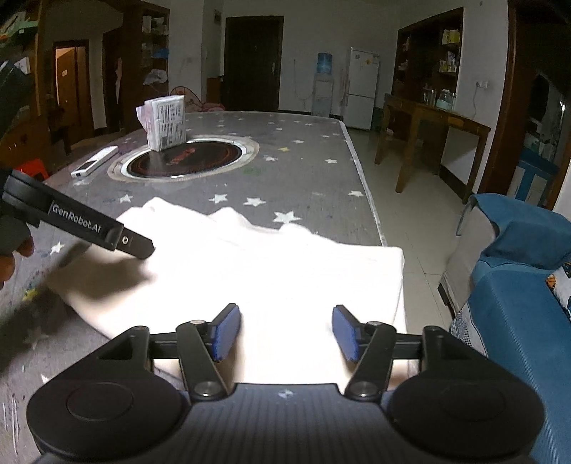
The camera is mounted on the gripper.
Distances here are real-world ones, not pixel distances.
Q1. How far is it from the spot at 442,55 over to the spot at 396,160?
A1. 1.67 m.

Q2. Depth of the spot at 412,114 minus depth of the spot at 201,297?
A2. 1.51 m.

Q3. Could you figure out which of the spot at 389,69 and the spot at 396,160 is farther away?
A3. The spot at 389,69.

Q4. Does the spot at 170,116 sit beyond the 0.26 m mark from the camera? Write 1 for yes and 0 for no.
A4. 1

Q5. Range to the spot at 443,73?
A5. 2.22 m.

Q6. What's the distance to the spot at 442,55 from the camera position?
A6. 2.23 m.

